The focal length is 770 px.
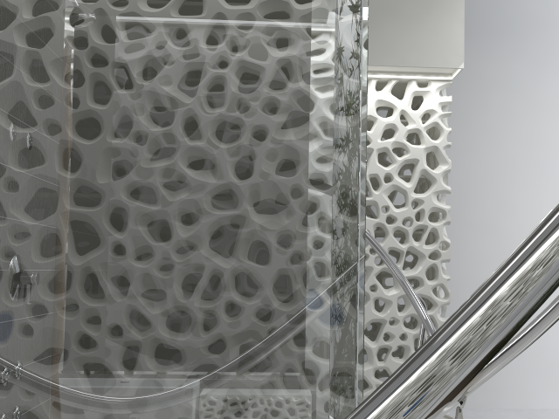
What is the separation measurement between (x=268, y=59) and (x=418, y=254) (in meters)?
4.86

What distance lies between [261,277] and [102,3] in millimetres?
695

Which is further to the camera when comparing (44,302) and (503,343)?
(44,302)

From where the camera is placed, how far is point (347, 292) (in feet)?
5.53

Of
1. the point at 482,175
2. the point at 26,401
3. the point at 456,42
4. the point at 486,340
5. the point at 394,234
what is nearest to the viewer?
the point at 486,340

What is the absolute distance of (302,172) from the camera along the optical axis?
5.60ft

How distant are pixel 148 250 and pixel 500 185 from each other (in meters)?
7.55

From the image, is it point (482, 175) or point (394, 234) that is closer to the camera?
point (394, 234)

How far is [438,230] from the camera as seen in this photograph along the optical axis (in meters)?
6.38

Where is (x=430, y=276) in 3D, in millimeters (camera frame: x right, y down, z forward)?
(1308, 580, 6660)

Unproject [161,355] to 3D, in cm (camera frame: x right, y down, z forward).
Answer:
(-25, 31, 167)

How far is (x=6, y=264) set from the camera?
1.69 metres

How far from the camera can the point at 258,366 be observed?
167 cm

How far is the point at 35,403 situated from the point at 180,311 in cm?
36

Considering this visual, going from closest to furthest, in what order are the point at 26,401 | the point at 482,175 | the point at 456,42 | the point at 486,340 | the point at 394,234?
the point at 486,340, the point at 26,401, the point at 456,42, the point at 394,234, the point at 482,175

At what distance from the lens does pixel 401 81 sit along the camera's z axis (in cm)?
655

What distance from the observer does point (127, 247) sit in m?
1.69

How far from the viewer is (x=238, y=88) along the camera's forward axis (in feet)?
5.64

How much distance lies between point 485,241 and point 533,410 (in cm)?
194

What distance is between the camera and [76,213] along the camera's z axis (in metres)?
1.70

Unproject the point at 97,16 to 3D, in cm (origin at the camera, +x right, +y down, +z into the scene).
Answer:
(-40, -42, 173)

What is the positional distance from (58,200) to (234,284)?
0.42 metres

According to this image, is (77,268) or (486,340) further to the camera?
(77,268)
